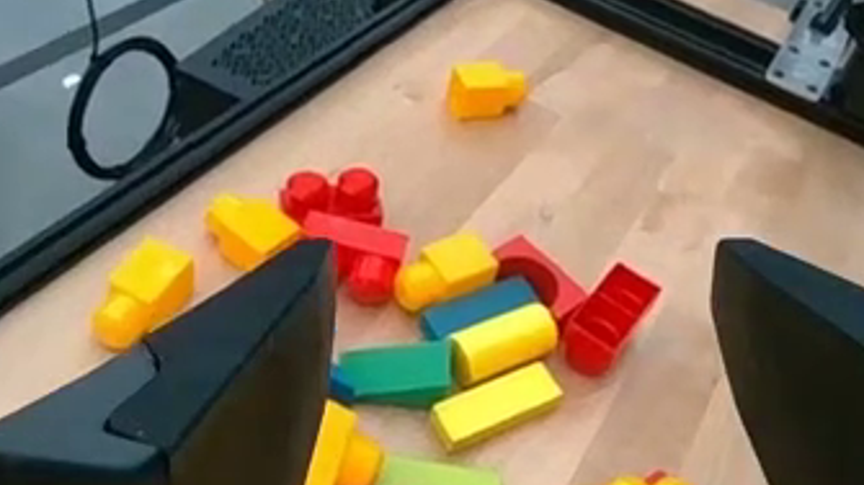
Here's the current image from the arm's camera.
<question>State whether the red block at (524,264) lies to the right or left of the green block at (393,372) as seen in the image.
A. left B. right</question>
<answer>B. right</answer>
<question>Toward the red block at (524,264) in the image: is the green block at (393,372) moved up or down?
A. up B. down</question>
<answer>A. up</answer>
